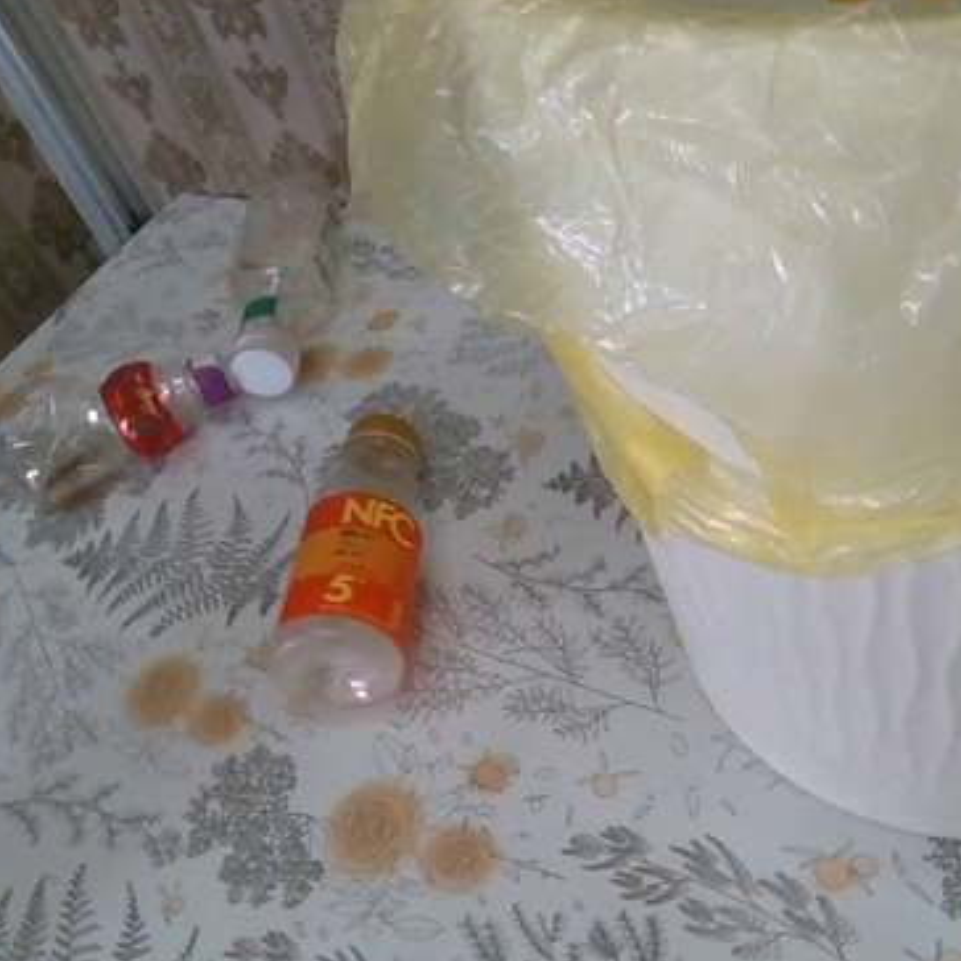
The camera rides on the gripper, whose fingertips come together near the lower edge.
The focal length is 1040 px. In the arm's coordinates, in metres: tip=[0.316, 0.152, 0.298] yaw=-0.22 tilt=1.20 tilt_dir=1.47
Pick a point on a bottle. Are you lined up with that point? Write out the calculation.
Bottle: at (339, 653)
Spot straight below the gripper: below the picture
Offset right in the picture ≈ -0.118 m
Offset up in the picture ≈ 0.233 m
Picture right, in the arm's axes = (cos(yaw), sin(yaw)) = (cos(-0.22), sin(-0.22)) = (0.976, -0.218)
Picture up, in the arm's axes = (-sin(yaw), cos(yaw)) = (0.218, 0.976)
Move = offset right × picture right + offset up × picture up = -0.118 × (0.976, -0.218) + 0.233 × (0.218, 0.976) = (-0.064, 0.253) m
Goal = tip + move = (0.316, 0.152) + (-0.064, 0.253) = (0.252, 0.405) m
Distance to move = √((-0.064)² + 0.253²) = 0.261 m
Lined up (within 0.02 m)? 0.261 ≥ 0.02, so no
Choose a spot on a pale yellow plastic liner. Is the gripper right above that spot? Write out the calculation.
Pale yellow plastic liner: at (885, 283)
Spot straight below the gripper: below the picture
Offset right in the picture ≈ 0.067 m
Offset up in the picture ≈ 0.099 m
Picture right, in the arm's axes = (cos(yaw), sin(yaw)) = (cos(-0.22), sin(-0.22)) = (0.976, -0.218)
Picture up, in the arm's axes = (-sin(yaw), cos(yaw)) = (0.218, 0.976)
Move = offset right × picture right + offset up × picture up = 0.067 × (0.976, -0.218) + 0.099 × (0.218, 0.976) = (0.087, 0.082) m
Goal = tip + move = (0.316, 0.152) + (0.087, 0.082) = (0.403, 0.234) m
Distance to move = √(0.087² + 0.082²) = 0.120 m
Lined up (within 0.02 m)? 0.120 ≥ 0.02, so no
